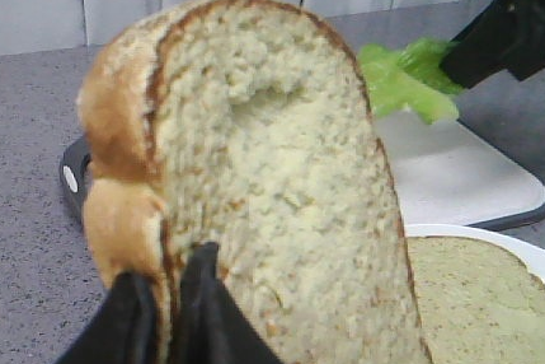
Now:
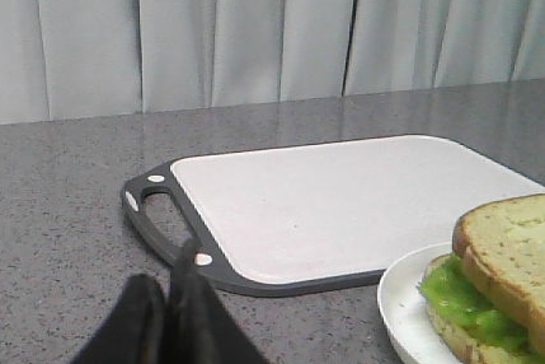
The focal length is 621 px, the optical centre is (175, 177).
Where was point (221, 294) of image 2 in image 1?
hidden
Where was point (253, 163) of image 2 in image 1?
hidden
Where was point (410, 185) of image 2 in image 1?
hidden
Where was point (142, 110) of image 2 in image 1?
[86, 43]
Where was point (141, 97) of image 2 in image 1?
[84, 29]
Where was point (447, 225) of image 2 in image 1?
hidden
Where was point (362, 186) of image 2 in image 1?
hidden
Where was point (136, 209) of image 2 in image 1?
[75, 189]
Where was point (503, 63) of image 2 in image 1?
out of view
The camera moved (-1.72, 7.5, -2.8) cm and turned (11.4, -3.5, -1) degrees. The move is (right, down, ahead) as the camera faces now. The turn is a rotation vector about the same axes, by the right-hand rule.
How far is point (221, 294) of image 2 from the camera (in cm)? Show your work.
In image 1: hidden, so can't triangulate
Depth ≈ 41.1 cm
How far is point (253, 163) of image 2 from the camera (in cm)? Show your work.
In image 1: hidden, so can't triangulate
Depth ≈ 60.9 cm
